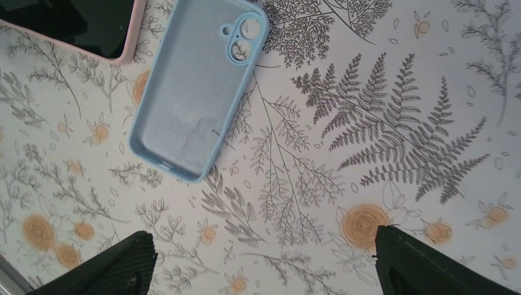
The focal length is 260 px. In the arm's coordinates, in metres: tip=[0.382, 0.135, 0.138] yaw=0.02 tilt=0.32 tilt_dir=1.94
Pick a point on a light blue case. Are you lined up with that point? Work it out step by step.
Light blue case: at (203, 64)
Going straight down, the gripper lands at: (286, 168)
Gap right in the picture ≈ -0.068 m
Gap up in the picture ≈ 0.087 m
Picture right, in the arm's axes = (cos(yaw), sin(yaw)) = (cos(0.02), sin(0.02)) = (1.000, 0.020)
Picture up, in the arm's axes = (-sin(yaw), cos(yaw)) = (-0.020, 1.000)
Move = gap right · picture right + gap up · picture up = -0.068 · (1.000, 0.020) + 0.087 · (-0.020, 1.000) = (-0.070, 0.086) m
New position = tip + move = (0.382, 0.135) + (-0.070, 0.086) = (0.312, 0.221) m
Length of the move = √((-0.070)² + 0.086²) = 0.111 m
Lined up (within 0.02 m)? 0.111 ≥ 0.02, so no
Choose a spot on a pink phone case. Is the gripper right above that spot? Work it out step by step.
Pink phone case: at (134, 31)
Going straight down, the gripper lands at: (286, 168)
Gap right in the picture ≈ -0.123 m
Gap up in the picture ≈ 0.114 m
Picture right, in the arm's axes = (cos(yaw), sin(yaw)) = (cos(0.02), sin(0.02)) = (1.000, 0.020)
Picture up, in the arm's axes = (-sin(yaw), cos(yaw)) = (-0.020, 1.000)
Move = gap right · picture right + gap up · picture up = -0.123 · (1.000, 0.020) + 0.114 · (-0.020, 1.000) = (-0.125, 0.112) m
New position = tip + move = (0.382, 0.135) + (-0.125, 0.112) = (0.257, 0.247) m
Length of the move = √((-0.125)² + 0.112²) = 0.168 m
Lined up (within 0.02 m)? 0.168 ≥ 0.02, so no
